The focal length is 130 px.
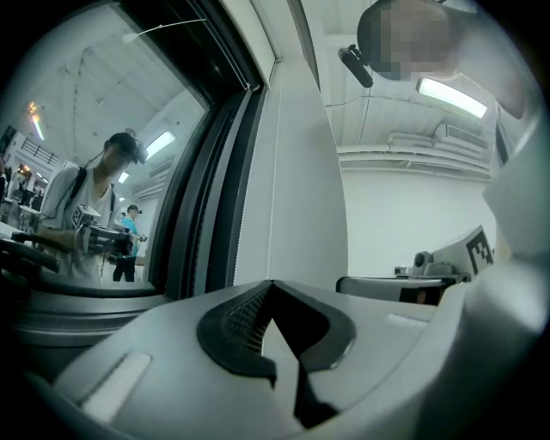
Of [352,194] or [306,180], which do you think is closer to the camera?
[306,180]

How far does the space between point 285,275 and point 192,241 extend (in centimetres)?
19.7

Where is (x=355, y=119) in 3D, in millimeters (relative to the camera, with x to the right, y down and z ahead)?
(1021, -1227, 1214)

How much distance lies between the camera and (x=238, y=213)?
0.285 m

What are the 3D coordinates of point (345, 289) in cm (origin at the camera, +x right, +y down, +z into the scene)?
(7.1, 6.9, 10.9)

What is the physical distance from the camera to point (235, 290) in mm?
86

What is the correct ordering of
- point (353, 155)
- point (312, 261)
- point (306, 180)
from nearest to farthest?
point (312, 261) → point (306, 180) → point (353, 155)

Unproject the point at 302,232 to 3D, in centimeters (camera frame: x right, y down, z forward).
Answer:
(5.6, 2.6, 24.4)

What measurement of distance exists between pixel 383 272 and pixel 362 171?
1466 mm

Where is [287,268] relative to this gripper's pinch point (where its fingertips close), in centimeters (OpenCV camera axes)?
(2.0, 4.1, 12.6)

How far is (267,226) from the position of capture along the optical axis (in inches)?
10.87

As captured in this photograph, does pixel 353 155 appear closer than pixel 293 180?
No

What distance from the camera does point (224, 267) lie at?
0.808ft

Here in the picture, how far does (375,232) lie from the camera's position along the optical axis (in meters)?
1.457

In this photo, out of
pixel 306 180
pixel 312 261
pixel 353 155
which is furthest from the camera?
pixel 353 155

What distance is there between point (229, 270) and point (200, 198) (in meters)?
0.165

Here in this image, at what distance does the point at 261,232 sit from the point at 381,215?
6.332 ft

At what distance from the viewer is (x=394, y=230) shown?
137.8cm

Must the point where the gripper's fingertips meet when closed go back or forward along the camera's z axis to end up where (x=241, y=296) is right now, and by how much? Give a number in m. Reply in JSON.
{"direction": "back", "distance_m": 0.031}

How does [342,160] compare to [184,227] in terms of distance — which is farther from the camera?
[342,160]

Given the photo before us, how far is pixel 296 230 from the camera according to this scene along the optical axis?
25.0 cm

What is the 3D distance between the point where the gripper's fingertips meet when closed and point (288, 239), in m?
0.145

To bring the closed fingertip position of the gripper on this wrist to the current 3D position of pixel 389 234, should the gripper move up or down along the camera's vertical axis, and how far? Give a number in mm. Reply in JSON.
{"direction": "down", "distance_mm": 153}

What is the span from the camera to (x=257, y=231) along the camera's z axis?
280 millimetres

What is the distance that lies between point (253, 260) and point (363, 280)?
0.685 ft

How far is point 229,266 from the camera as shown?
252 mm

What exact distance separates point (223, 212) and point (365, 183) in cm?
204.6
